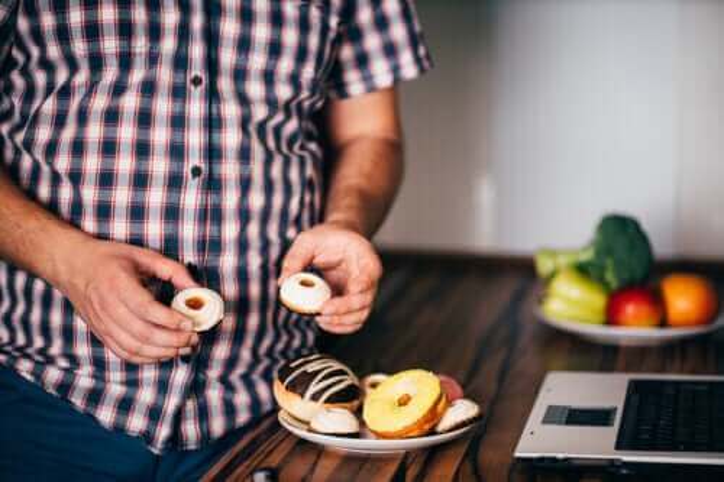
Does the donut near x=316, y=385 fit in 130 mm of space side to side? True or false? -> true
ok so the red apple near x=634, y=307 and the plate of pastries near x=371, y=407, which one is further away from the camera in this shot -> the red apple
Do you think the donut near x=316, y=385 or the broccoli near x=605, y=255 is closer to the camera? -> the donut
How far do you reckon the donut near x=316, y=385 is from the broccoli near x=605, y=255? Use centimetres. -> 60.2 cm
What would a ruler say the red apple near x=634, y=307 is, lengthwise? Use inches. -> 2.7 in
